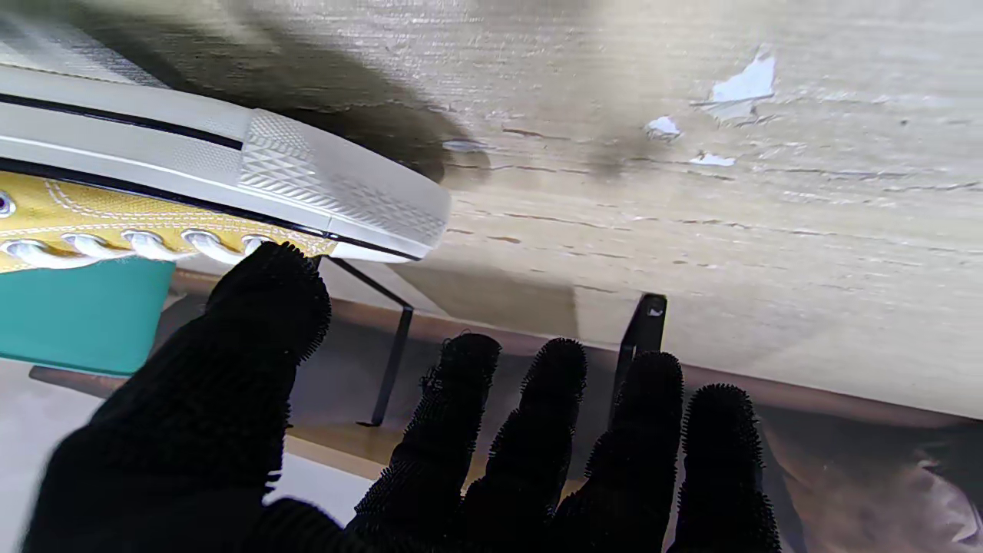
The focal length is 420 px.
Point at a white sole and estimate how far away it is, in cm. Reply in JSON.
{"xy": [169, 144], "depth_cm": 11.9}
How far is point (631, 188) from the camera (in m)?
0.163
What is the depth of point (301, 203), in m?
0.129
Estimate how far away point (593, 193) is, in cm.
17.2
